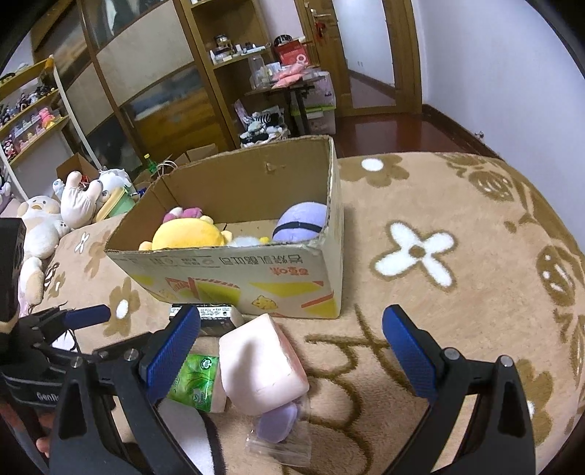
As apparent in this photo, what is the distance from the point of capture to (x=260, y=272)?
0.493ft

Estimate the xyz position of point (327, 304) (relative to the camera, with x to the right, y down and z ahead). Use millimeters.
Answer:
(29, 50, 176)

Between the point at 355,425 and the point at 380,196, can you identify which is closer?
the point at 355,425

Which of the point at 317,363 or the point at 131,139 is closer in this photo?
the point at 317,363

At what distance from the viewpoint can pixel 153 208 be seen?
266 millimetres

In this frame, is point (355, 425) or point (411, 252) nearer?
point (355, 425)

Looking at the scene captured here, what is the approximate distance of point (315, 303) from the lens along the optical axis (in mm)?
178

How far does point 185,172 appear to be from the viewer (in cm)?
26.6

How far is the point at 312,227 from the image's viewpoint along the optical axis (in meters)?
0.21

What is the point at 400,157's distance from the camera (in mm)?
333

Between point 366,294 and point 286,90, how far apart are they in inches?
43.53

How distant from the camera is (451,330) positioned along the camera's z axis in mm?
153

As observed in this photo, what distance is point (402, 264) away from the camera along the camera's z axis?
0.699 ft

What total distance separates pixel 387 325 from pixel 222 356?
0.12 meters

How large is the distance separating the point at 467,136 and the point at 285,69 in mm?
1247

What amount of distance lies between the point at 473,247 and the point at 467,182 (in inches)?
5.33

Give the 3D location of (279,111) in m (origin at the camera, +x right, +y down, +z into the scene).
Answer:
(-0.079, -0.830, 1.258)

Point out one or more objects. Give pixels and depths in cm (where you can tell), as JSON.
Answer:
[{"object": "open cardboard box", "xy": [234, 270], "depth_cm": 15.5}, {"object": "pink cube plush", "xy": [261, 365], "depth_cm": 13.0}, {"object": "clear bag", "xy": [279, 428]}]
